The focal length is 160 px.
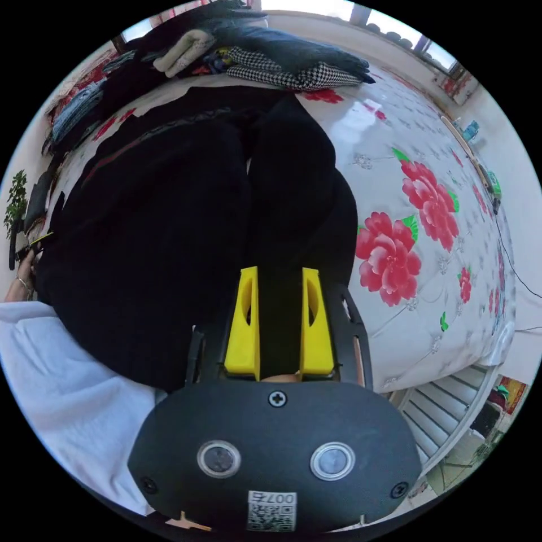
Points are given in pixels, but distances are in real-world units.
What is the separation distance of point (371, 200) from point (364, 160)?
84 millimetres

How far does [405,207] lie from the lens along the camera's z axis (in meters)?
0.20

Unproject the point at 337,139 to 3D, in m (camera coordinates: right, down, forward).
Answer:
(0.116, -0.238, 0.202)

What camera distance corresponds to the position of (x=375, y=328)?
0.587 ft

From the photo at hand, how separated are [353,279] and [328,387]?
0.548 ft

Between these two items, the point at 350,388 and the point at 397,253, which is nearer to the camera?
the point at 350,388

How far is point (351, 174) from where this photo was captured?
0.20 m

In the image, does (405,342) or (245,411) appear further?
(405,342)

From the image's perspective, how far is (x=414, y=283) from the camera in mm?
186

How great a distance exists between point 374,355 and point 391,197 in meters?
0.24

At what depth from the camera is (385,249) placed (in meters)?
0.19

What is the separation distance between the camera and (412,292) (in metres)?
0.18

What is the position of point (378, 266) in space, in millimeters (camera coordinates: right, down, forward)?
(146, -13, 187)

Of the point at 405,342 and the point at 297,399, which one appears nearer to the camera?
the point at 297,399

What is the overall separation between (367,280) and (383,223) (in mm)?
92

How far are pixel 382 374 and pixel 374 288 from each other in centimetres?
13.7

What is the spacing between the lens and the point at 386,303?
18.3 cm

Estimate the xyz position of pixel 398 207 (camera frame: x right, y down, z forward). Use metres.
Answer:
(0.208, -0.112, 0.194)

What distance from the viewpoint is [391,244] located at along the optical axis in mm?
190

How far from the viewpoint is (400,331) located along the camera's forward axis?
0.18 m
